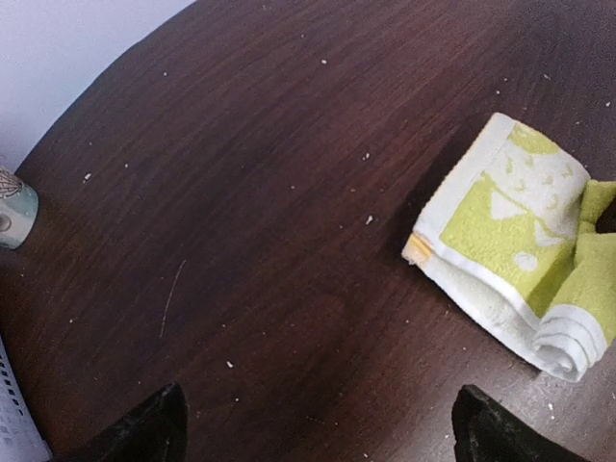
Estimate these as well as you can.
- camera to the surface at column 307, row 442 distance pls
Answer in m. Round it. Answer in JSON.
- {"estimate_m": 0.16}
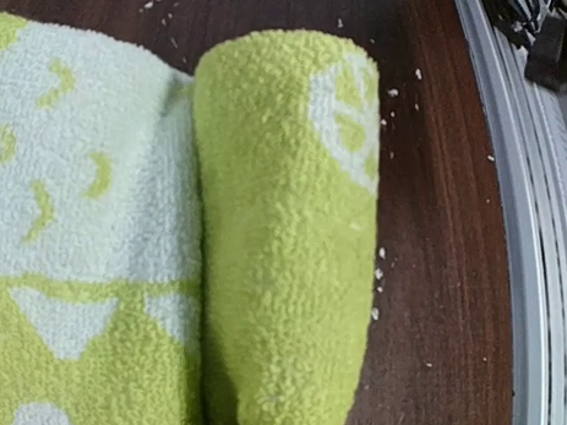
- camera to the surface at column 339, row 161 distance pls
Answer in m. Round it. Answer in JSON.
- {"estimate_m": 0.08}
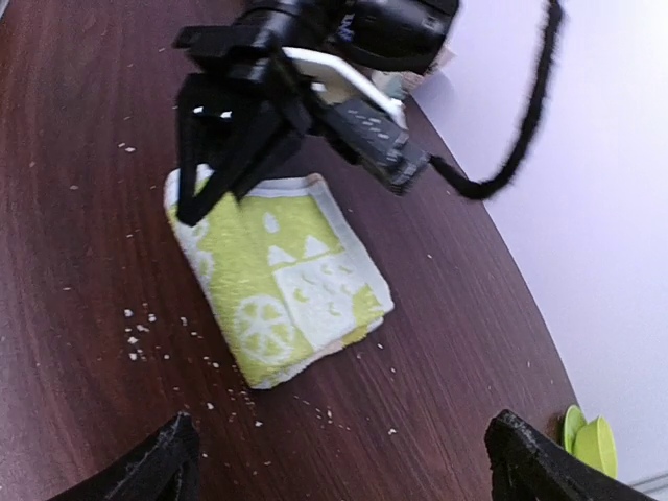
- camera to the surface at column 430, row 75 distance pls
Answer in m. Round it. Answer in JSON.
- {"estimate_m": 0.67}
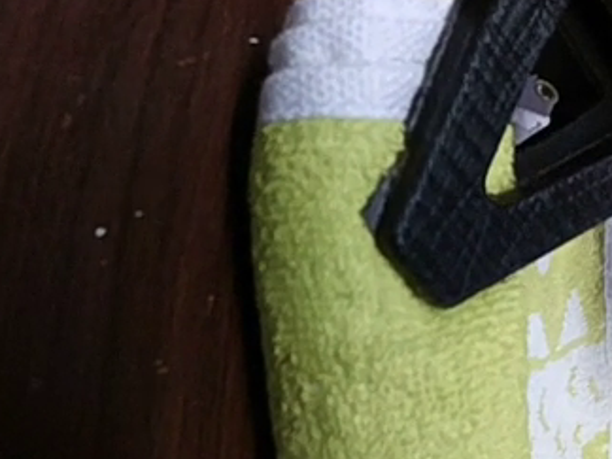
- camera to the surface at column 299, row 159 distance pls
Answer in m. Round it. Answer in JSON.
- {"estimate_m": 0.08}
